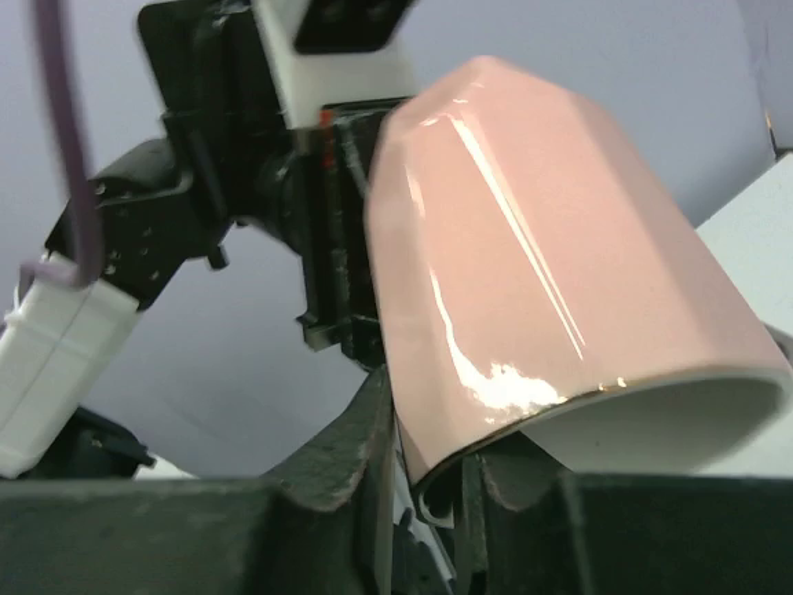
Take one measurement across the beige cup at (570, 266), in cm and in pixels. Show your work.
Real size ≈ 7.2 cm
Endpoints: (377, 298), (704, 245)
Size in pixels = √((704 - 377)² + (298 - 245)²) = 331 px
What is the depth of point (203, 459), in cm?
72.0
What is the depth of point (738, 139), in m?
0.81
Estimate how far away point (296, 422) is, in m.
0.74
